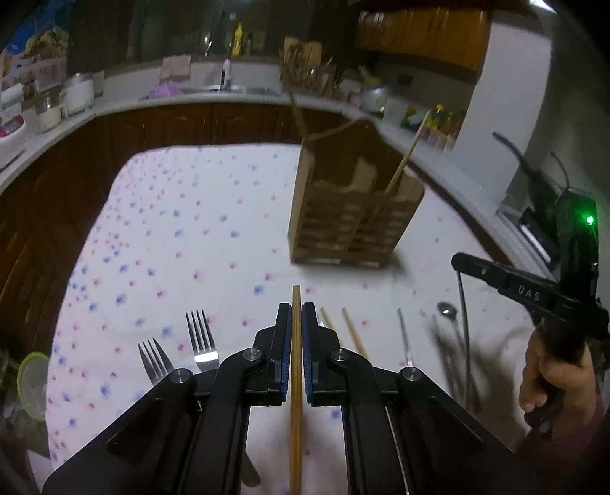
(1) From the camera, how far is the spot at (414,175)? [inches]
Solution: about 25.0 inches
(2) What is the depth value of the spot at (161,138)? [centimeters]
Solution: about 102.4 centimeters
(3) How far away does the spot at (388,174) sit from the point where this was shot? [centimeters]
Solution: about 28.8 centimeters
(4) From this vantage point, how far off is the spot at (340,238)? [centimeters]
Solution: about 28.3 centimeters
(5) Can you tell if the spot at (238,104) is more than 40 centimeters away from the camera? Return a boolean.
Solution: true
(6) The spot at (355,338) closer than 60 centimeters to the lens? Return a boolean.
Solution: true
